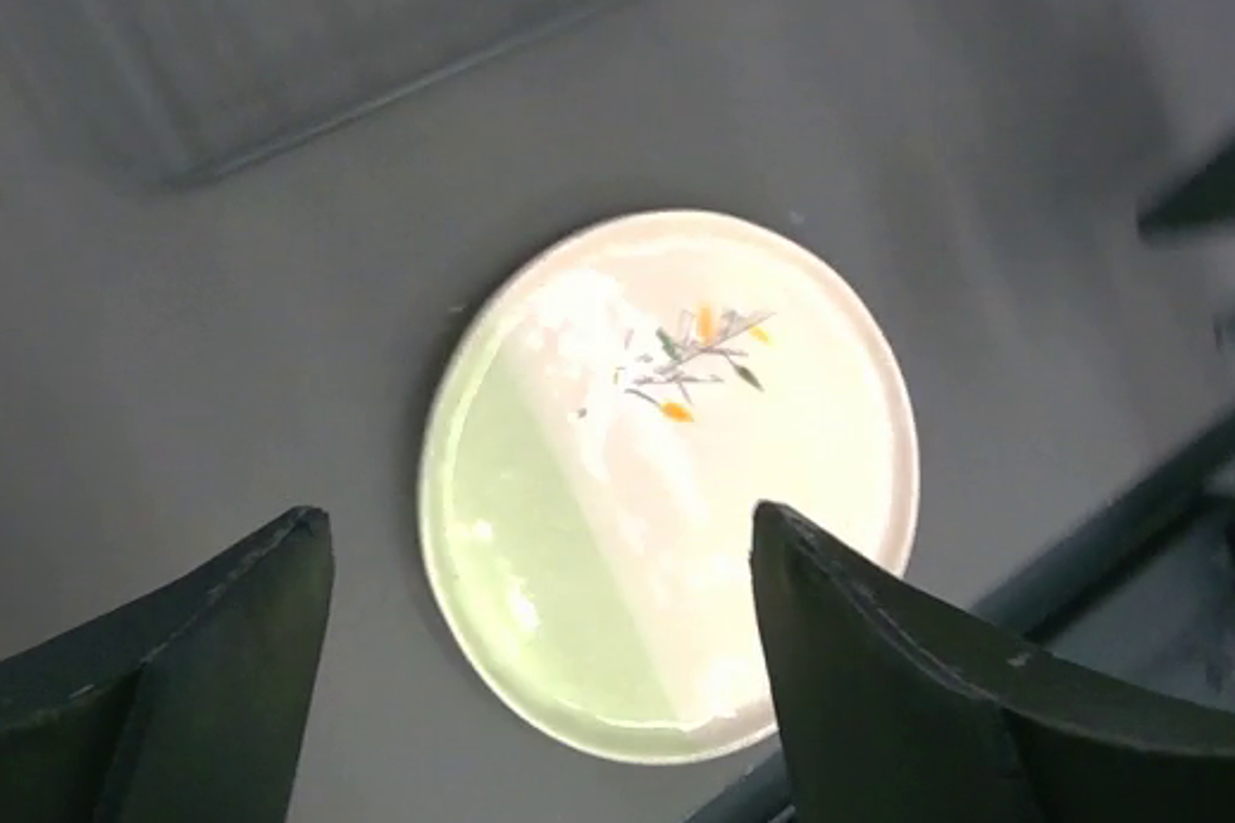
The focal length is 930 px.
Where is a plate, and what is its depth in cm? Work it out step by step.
Position in the image: (671, 373)
Edge pixels: (494, 688), (828, 268)
Apparent span = √((828 - 494)² + (688 - 268)²) = 537 px
Real span ≈ 21.0 cm
Distance = focal length · real span / apparent span = 930 · 21.0 / 537 = 36.4 cm
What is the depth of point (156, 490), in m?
0.307
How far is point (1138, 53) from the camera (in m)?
0.435
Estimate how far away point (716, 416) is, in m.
0.368
